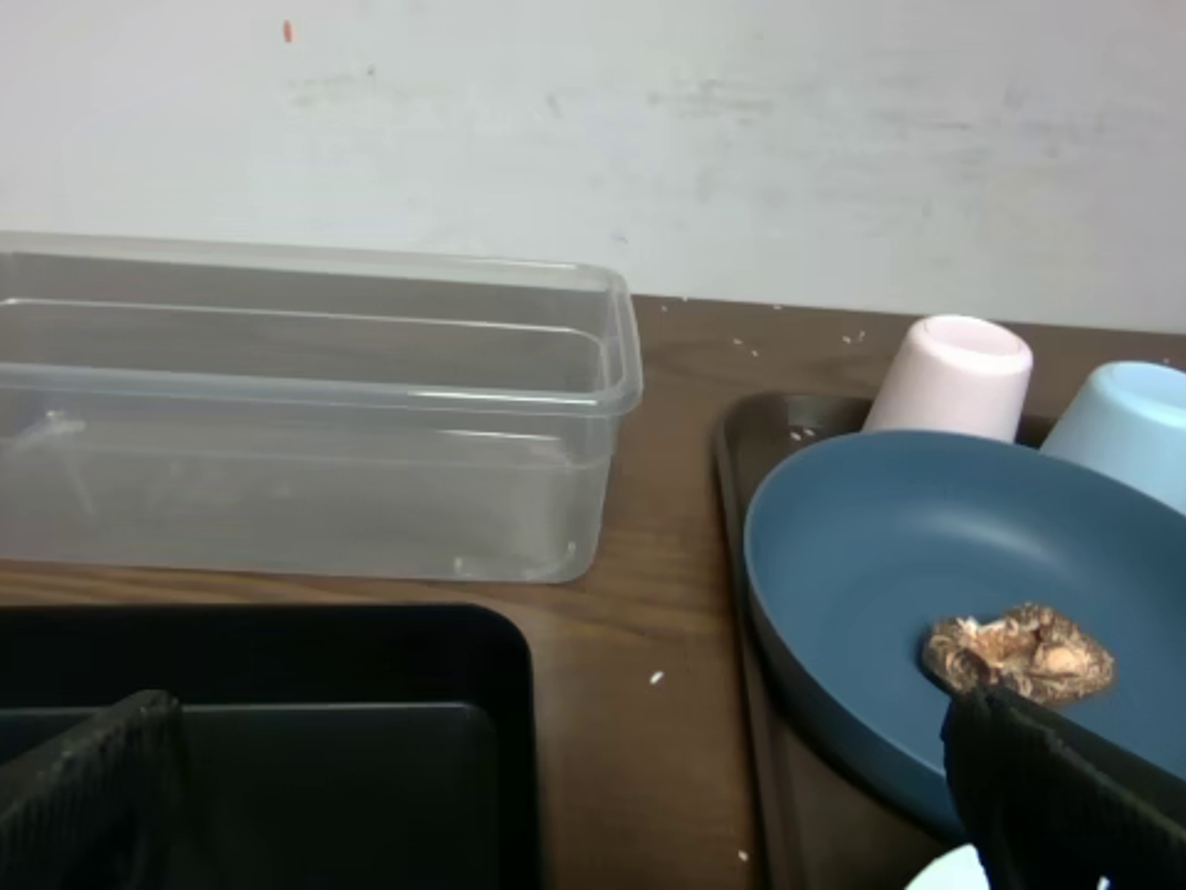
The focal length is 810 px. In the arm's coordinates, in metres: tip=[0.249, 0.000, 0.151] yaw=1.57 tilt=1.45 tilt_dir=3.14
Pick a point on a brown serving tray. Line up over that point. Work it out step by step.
Brown serving tray: pixel (843, 841)
Going straight down, the gripper lands: below the image
Error right in the image ≈ 0.100 m
Error up in the image ≈ 0.082 m
Image right, in the arm's axes = (cos(yaw), sin(yaw)) = (cos(1.57), sin(1.57)) = (0.001, 1.000)
Image up, in the arm's axes = (-sin(yaw), cos(yaw)) = (-1.000, 0.001)
Move = error right × image right + error up × image up = 0.100 × (0.001, 1.000) + 0.082 × (-1.000, 0.001) = (-0.082, 0.100) m
Target = tip + move = (0.249, 0.000) + (-0.082, 0.100) = (0.167, 0.100) m
Distance to move = √((-0.082)² + 0.100²) = 0.129 m
Lined up before moving (within 0.02 m)? 0.129 ≥ 0.02, so no
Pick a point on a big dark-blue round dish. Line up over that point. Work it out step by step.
Big dark-blue round dish: pixel (915, 527)
Going straight down, the gripper lands: below the image
Error right in the image ≈ 0.166 m
Error up in the image ≈ 0.223 m
Image right, in the arm's axes = (cos(yaw), sin(yaw)) = (cos(1.57), sin(1.57)) = (0.001, 1.000)
Image up, in the arm's axes = (-sin(yaw), cos(yaw)) = (-1.000, 0.001)
Move = error right × image right + error up × image up = 0.166 × (0.001, 1.000) + 0.223 × (-1.000, 0.001) = (-0.223, 0.166) m
Target = tip + move = (0.249, 0.000) + (-0.223, 0.166) = (0.026, 0.166) m
Distance to move = √((-0.223)² + 0.166²) = 0.278 m
Lined up before moving (within 0.02 m)? 0.278 ≥ 0.02, so no
